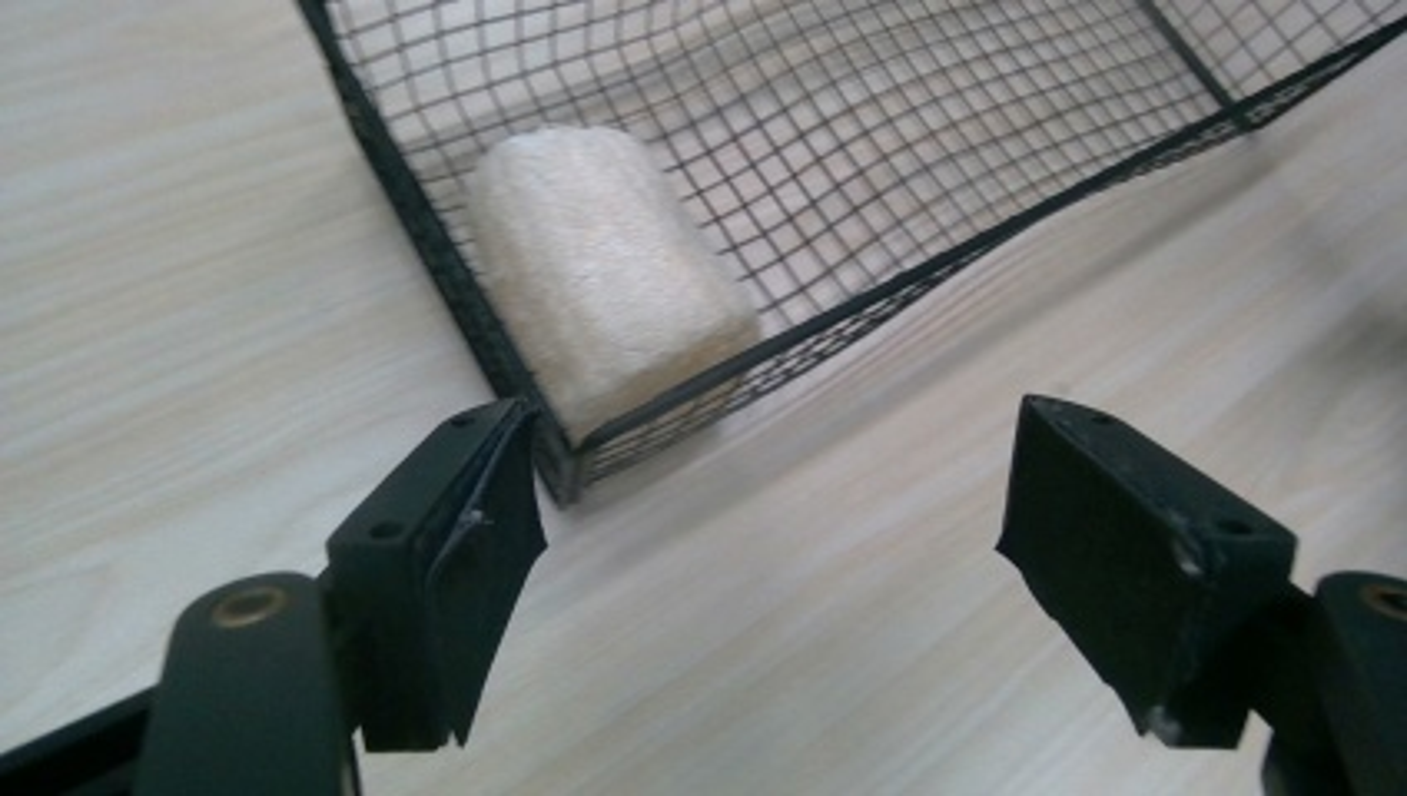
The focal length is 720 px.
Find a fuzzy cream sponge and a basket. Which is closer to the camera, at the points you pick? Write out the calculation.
Fuzzy cream sponge: at (622, 306), depth: about 17.1 cm
Basket: at (877, 134), depth: about 29.3 cm
Compare the depths: 17.1 < 29.3
Closer: fuzzy cream sponge
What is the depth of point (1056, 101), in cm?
32.0
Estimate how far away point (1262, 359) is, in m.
0.299
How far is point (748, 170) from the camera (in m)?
0.275
